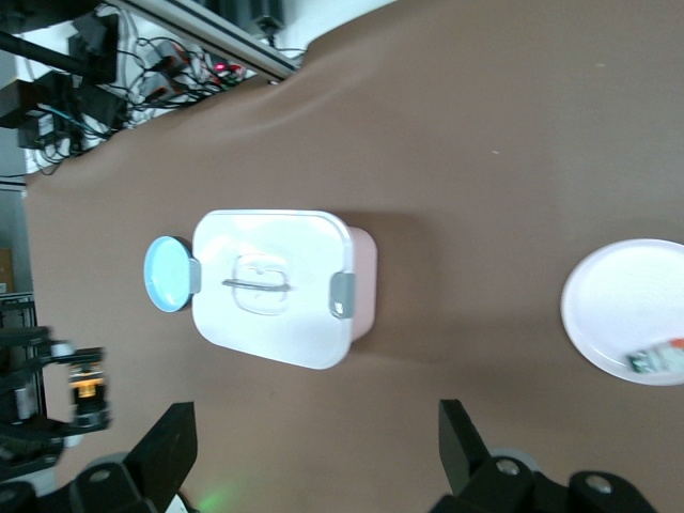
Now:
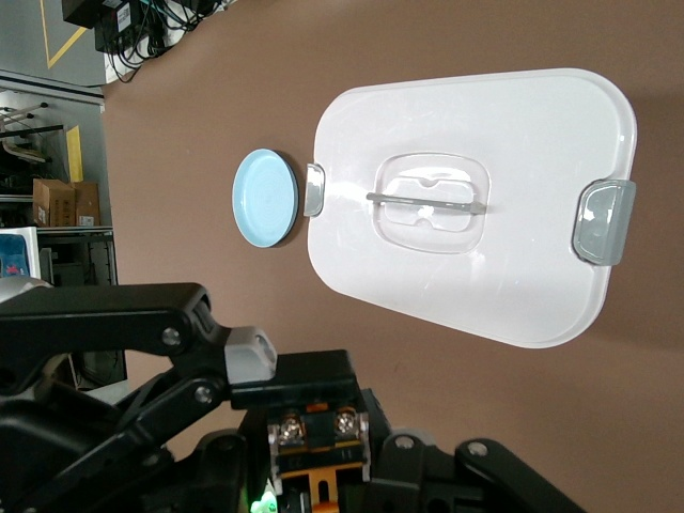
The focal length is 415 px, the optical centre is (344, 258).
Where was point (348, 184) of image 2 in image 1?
[216, 272]
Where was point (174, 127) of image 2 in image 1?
[93, 214]
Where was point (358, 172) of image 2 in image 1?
[221, 264]
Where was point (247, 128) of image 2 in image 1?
[154, 219]
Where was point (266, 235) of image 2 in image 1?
[172, 302]
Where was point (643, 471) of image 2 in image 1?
[412, 440]
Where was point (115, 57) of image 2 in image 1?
[37, 152]
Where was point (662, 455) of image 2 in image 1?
[419, 428]
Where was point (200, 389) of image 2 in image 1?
moved
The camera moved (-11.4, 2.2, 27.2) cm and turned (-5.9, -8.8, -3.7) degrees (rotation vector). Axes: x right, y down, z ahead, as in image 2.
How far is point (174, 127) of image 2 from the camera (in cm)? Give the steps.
Match in image 1: (93, 214)
Lens distortion: small
Corrected for the turn = (93, 214) rotated by (5.9, 8.8, 3.7) degrees = (174, 162)
Parallax in y = 162 − 127 = 35 px
Pixels from centre = 162 − 258 = -96 px
Depth = (focal length × move down − pixels from centre × move ahead) ÷ parallax = (415 × 2.2 − (-96) × 27.2) ÷ 35 = (913 − (-2611.2)) ÷ 35 = 3524.2 ÷ 35 = 100.7 cm
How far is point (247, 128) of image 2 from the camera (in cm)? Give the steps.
Match in image 1: (154, 219)
Lens distortion: small
Corrected for the turn = (154, 219) rotated by (5.9, 8.8, 3.7) degrees = (228, 169)
Parallax in y = 169 − 128 = 41 px
Pixels from centre = 169 − 258 = -89 px
Depth = (focal length × move down − pixels from centre × move ahead) ÷ parallax = (415 × 2.2 − (-89) × 27.2) ÷ 41 = (913 − (-2420.8)) ÷ 41 = 3333.8 ÷ 41 = 81.3 cm
